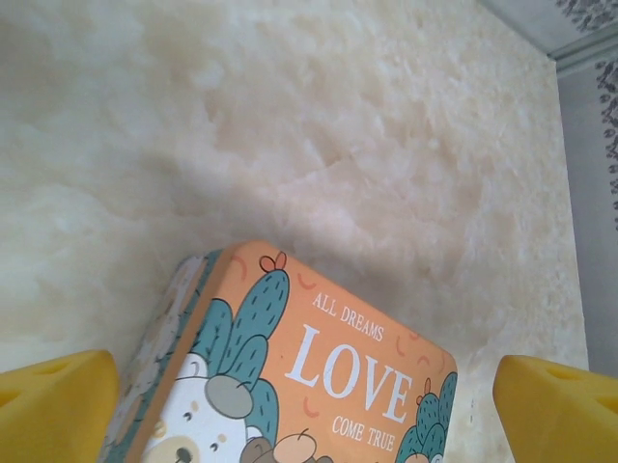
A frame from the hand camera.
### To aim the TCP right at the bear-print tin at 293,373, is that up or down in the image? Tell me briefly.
Needs to go down.

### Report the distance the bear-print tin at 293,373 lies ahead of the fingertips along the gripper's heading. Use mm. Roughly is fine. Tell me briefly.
54 mm.

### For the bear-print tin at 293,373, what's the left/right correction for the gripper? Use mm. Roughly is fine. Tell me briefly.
Close to 5 mm to the left.

